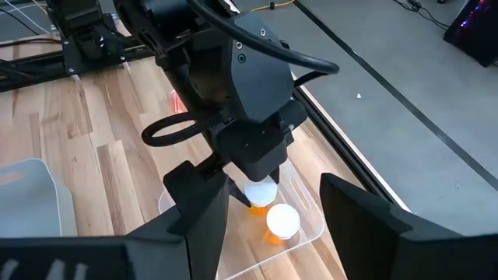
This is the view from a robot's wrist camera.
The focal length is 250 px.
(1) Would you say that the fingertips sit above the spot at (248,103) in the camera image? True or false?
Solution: False
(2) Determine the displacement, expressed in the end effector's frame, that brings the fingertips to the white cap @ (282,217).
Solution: 0.027 m to the right / 0.165 m down / 0.188 m forward
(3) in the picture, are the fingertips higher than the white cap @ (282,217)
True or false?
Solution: True
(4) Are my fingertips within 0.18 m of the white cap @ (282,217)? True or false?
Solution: False
